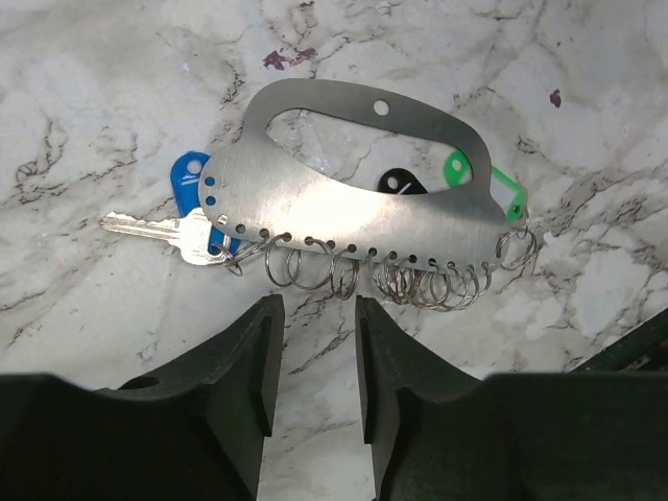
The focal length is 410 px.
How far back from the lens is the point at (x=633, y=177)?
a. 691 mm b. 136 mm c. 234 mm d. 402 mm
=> c.
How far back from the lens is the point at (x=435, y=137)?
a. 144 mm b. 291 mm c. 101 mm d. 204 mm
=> d.
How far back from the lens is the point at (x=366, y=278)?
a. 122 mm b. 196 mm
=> b.
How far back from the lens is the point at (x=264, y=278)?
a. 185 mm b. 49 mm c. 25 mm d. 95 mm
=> a.
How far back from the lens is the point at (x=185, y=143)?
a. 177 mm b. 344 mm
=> a.
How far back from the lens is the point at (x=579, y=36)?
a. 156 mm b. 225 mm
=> b.
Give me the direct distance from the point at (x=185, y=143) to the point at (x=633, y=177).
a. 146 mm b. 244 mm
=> b.
